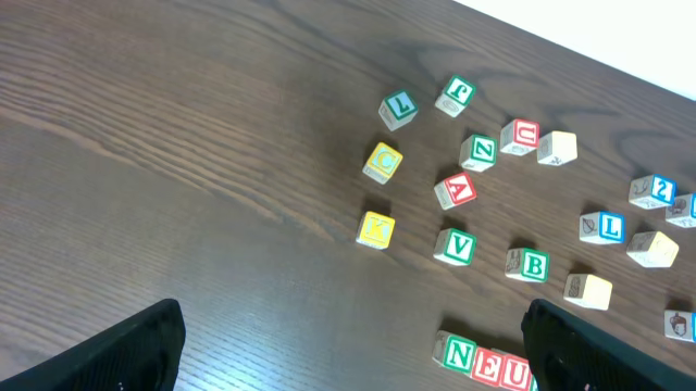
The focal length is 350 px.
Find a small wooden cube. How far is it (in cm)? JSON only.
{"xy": [588, 289], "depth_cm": 36.8}
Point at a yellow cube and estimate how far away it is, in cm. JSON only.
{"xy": [375, 229], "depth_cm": 35.3}
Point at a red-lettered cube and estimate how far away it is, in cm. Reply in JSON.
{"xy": [455, 191], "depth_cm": 37.2}
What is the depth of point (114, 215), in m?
0.35
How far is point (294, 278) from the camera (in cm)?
36.2
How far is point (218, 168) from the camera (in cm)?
37.5
